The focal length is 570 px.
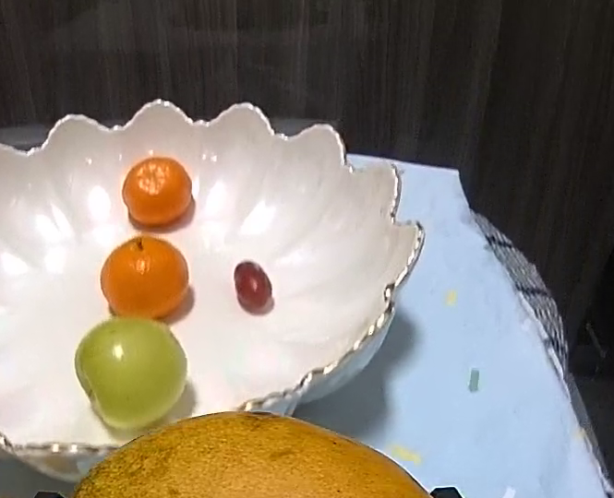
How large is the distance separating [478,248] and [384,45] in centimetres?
35.1

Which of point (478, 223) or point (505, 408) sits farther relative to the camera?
point (478, 223)

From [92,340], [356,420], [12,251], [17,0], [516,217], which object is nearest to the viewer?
[92,340]

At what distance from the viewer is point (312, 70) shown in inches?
25.13

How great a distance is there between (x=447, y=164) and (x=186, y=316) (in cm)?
49.6

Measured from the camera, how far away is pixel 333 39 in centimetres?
61.6

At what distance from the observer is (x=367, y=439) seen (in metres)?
0.24

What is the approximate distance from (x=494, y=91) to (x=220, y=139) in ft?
1.34

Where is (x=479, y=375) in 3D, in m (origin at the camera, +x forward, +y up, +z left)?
(0.272, -0.061, -0.088)

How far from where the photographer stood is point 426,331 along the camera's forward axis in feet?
0.98

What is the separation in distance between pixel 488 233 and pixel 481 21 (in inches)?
13.00

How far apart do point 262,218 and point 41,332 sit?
0.499ft

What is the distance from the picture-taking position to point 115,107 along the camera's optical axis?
25.79 inches

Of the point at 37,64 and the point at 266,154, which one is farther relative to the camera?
the point at 37,64

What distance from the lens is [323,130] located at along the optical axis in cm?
35.2

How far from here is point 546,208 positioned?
0.74 meters

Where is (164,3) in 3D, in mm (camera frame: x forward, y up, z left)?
(584, 281, 149)

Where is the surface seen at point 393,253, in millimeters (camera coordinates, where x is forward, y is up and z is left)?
(269, -1, -41)

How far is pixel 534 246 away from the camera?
0.77 meters

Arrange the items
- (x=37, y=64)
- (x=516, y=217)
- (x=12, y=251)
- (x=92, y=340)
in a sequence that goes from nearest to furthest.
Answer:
(x=92, y=340), (x=12, y=251), (x=37, y=64), (x=516, y=217)

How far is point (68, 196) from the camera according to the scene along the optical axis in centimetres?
36.0

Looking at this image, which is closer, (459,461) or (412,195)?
(459,461)

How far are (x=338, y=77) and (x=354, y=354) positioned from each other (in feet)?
1.65
